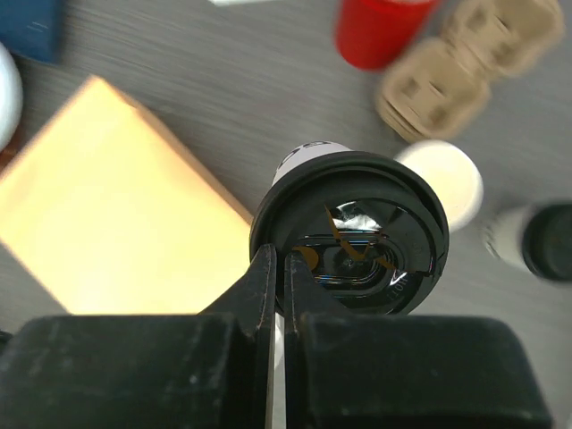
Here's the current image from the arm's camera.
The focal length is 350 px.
Prompt: Does the point at (152, 51) lie beyond 0.2 metres of the camera?
Response: Yes

Prompt: Given 1 metre, is the point at (298, 38) nearer the camera than that?
Response: Yes

Prompt: Tell me the distance from the viewpoint to the point at (182, 63). Report lengths in m.
Response: 0.492 metres

